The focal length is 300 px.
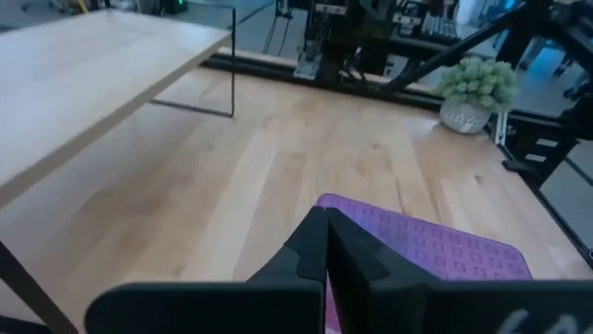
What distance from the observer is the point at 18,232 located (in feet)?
0.966

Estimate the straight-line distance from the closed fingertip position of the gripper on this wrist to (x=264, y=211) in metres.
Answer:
0.263

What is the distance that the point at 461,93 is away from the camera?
1.867 ft

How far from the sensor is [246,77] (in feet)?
2.294

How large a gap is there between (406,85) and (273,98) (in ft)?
0.999

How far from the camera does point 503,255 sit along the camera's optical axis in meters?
0.274

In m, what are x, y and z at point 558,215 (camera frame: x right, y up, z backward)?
(0.385, -0.068, -0.440)

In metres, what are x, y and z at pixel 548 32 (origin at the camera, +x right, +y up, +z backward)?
(0.509, 0.278, -0.605)

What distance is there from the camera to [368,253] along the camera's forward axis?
0.070 m

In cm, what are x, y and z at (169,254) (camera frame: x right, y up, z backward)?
(-12.9, -8.5, -29.8)

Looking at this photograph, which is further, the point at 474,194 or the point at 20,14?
the point at 20,14

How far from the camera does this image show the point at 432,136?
59.0 centimetres

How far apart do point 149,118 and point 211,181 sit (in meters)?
0.199

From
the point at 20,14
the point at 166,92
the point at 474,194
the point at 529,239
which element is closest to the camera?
the point at 529,239

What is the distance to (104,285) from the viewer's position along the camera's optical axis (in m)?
0.264

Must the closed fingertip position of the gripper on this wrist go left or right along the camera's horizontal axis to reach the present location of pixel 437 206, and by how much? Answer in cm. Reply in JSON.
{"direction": "right", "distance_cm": 18.4}

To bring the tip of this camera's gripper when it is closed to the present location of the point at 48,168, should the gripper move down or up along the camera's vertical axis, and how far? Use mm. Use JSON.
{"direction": "up", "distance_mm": 20}

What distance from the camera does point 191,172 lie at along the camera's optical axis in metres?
0.405

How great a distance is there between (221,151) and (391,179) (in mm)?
260

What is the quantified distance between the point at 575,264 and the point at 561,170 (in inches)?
95.28

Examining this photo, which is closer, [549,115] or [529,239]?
[529,239]

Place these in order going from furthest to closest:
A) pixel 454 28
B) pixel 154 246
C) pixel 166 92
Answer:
pixel 454 28 → pixel 166 92 → pixel 154 246

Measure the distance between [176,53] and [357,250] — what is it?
34.8 cm

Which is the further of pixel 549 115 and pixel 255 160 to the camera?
pixel 549 115

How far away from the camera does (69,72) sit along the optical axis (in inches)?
10.47

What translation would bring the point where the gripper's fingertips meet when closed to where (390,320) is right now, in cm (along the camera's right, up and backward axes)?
(0.5, -0.6, 6.1)

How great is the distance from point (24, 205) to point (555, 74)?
5971mm
